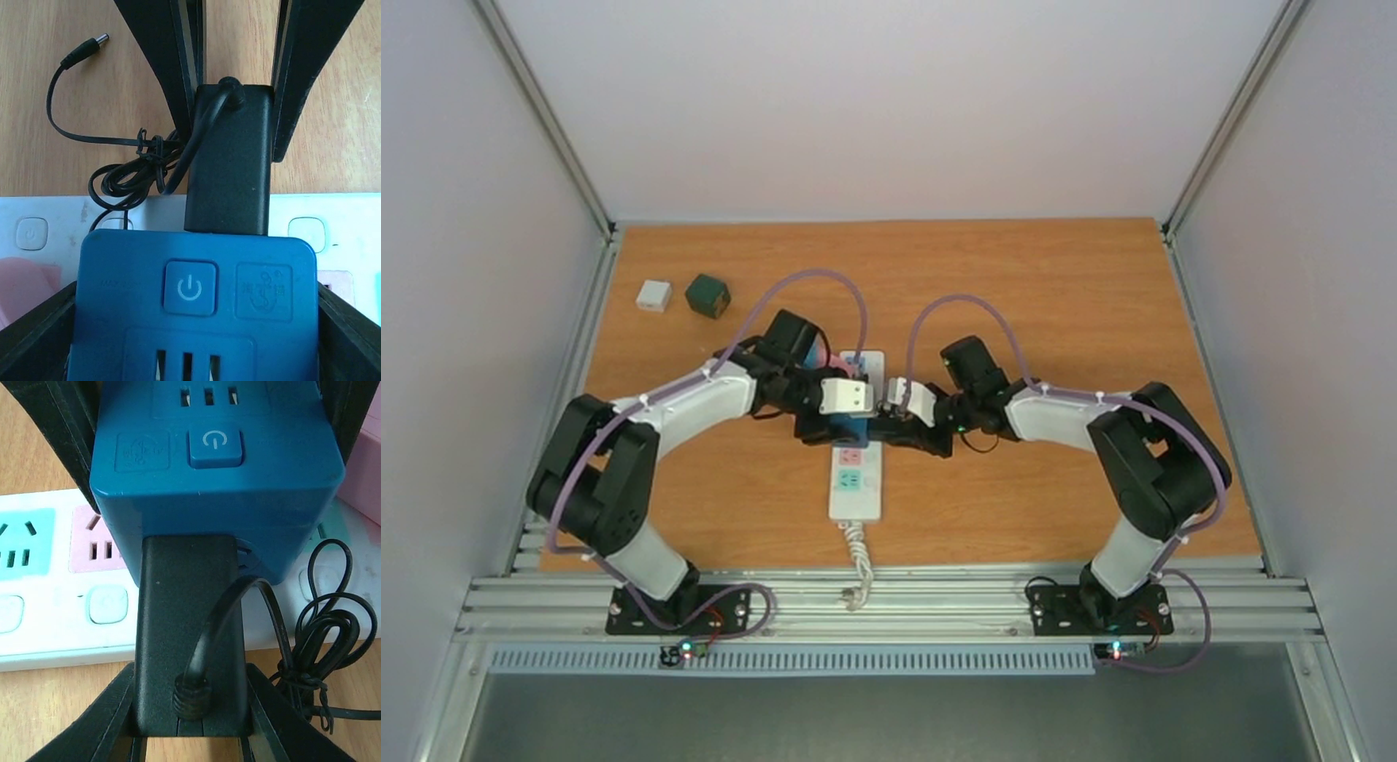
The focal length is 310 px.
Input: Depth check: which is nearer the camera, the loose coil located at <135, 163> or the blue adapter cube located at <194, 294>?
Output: The blue adapter cube
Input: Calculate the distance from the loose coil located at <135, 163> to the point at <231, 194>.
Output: 6.1 cm
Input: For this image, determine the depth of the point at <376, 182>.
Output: 15.9 cm
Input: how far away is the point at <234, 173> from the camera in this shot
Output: 9.4 cm
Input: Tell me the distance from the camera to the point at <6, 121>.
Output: 19.7 cm
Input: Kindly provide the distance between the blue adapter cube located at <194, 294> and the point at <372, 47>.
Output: 17.9 cm
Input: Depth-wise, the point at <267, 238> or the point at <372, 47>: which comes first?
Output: The point at <267, 238>
